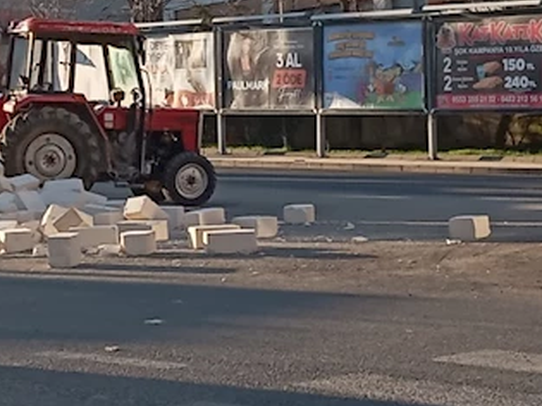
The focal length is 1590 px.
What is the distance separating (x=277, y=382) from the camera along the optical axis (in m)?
7.81

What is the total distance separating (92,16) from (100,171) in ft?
132

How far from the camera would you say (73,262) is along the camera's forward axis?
551 inches

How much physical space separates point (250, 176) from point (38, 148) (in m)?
9.07

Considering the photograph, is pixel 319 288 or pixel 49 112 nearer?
pixel 319 288

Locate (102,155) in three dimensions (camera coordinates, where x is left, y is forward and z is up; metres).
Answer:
(2.12, 19.97, 0.59)

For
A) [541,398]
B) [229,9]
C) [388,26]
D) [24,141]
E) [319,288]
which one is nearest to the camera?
[541,398]

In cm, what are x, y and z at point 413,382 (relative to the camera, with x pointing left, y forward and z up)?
(-69, 773, -86)

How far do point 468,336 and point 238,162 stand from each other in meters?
24.4

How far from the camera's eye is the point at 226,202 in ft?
70.8

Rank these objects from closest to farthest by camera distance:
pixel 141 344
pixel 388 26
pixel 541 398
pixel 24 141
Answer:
1. pixel 541 398
2. pixel 141 344
3. pixel 24 141
4. pixel 388 26

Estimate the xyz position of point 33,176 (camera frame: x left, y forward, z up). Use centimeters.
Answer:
(280, 1871, 31)

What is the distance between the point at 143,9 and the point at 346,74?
16393 millimetres

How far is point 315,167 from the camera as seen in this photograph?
31771 mm

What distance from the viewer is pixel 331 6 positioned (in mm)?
51928

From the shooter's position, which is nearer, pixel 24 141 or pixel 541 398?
pixel 541 398

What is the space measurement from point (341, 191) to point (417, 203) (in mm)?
2996

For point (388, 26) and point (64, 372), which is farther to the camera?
point (388, 26)

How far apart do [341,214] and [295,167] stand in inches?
515

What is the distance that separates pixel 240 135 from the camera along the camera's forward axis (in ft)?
119

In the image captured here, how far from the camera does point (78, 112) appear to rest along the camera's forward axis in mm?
20061

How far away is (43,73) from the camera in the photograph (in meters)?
20.5

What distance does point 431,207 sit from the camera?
19.6 metres
